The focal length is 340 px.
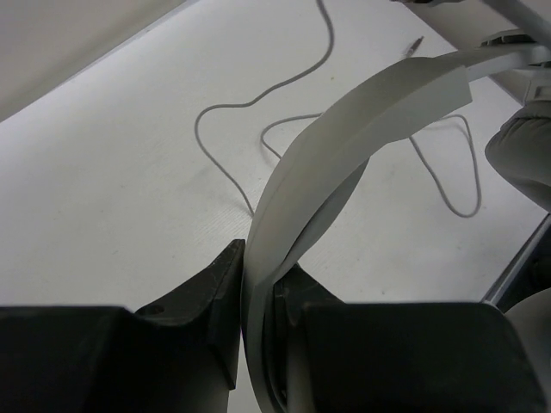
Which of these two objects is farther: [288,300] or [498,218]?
[498,218]

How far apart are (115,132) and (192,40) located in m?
0.210

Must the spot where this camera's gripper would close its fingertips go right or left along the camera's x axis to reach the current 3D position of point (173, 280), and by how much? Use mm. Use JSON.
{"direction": "left", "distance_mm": 139}

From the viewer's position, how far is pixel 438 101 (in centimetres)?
9.0

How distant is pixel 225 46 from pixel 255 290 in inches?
22.80

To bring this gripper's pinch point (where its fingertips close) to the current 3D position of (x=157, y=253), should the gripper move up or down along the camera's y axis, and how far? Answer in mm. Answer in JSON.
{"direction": "down", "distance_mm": 43}

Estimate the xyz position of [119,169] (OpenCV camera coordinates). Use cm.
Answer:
(-23.7, -6.2, 50.1)

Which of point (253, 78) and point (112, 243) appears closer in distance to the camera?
point (112, 243)

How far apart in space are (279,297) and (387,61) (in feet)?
2.106

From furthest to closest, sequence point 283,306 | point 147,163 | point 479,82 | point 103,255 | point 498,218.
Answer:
point 479,82, point 498,218, point 147,163, point 103,255, point 283,306

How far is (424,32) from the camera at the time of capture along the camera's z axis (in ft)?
2.124

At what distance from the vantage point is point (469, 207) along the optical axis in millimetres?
558

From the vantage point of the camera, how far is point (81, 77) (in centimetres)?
53.4

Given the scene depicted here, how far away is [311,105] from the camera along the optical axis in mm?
571

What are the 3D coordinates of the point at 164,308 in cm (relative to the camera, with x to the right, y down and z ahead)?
(-2.5, 2.1, 7.4)

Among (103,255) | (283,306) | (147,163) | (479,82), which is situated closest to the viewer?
(283,306)

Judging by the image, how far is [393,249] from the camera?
521mm

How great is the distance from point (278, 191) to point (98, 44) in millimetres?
603

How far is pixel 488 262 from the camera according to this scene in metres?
0.536

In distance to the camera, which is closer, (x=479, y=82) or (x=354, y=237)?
(x=354, y=237)

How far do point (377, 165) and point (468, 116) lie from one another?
8.38 inches

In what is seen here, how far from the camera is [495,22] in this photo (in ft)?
2.023

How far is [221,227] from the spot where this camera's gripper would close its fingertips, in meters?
0.356

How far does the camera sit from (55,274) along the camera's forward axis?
451 millimetres

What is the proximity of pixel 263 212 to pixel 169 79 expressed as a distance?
524 millimetres

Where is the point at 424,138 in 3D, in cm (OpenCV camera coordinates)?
(25.4, -12.6, 58.2)

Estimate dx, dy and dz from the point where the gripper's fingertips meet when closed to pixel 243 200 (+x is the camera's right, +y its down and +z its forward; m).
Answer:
(-0.046, -0.033, 0.363)
